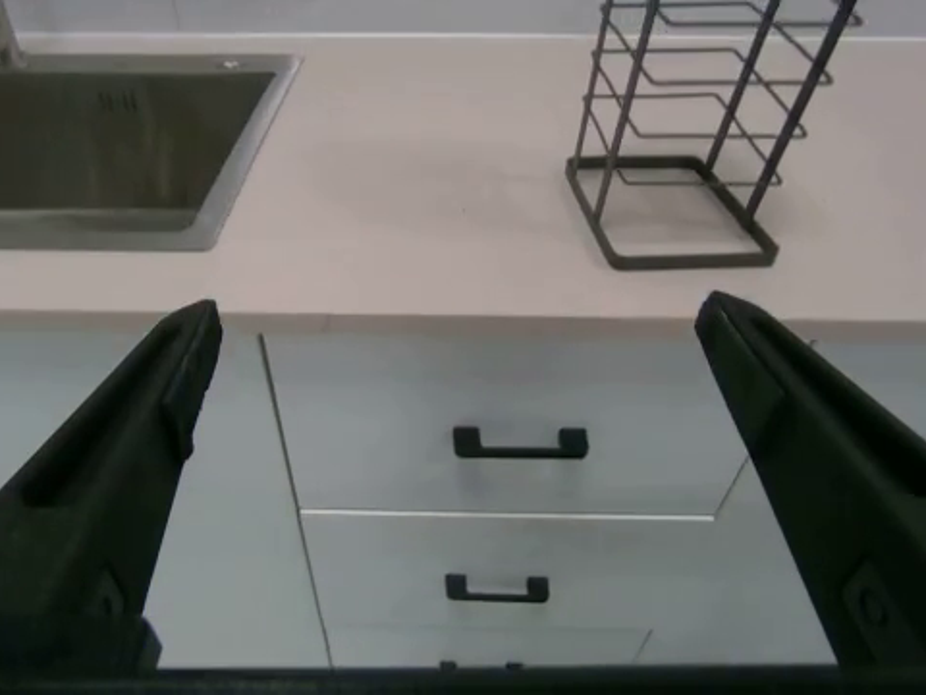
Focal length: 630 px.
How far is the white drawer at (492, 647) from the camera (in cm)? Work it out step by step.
True size: about 35.4 cm
Edges: (330, 647), (641, 647)
Size in the image = 641 - 330 = 311 px
Distance = focal length * true size / size in the image = 630 * 35.4 / 311 = 71.7 cm
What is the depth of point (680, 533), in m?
0.559
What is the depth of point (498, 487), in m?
0.507
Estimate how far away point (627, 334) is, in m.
0.383
